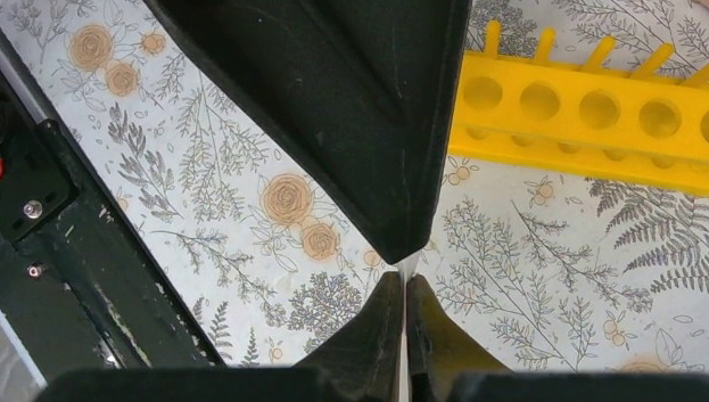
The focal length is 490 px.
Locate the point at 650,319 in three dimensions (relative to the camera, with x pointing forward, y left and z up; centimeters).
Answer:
(31.8, -20.6, -8.2)

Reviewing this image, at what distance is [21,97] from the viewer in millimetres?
446

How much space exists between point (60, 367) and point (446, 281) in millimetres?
314

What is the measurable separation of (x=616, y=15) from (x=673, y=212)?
14.9cm

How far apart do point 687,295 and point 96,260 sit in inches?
17.66

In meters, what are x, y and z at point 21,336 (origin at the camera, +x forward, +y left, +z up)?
(0.420, 0.267, -0.110)

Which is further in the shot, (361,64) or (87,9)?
(87,9)

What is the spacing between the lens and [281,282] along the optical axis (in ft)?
1.247

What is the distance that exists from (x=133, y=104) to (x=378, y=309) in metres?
0.380

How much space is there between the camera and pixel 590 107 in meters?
0.261

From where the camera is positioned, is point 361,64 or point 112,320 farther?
point 112,320

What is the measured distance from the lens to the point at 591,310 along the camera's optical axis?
32.7cm

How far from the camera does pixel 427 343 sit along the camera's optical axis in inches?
3.43

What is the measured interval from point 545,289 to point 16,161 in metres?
0.431

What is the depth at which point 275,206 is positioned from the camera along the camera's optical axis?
1.271 ft

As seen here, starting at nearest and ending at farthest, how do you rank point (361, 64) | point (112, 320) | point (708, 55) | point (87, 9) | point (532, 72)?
1. point (361, 64)
2. point (532, 72)
3. point (708, 55)
4. point (112, 320)
5. point (87, 9)

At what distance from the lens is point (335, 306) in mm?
369

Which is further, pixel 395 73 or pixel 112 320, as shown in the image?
pixel 112 320

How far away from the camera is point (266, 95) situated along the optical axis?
0.360 ft

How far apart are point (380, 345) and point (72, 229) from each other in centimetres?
40.9

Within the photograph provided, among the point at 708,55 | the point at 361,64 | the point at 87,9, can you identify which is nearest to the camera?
the point at 361,64

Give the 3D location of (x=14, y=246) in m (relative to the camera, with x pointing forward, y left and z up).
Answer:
(0.430, 0.277, -0.038)

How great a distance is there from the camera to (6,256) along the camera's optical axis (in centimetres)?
43.1
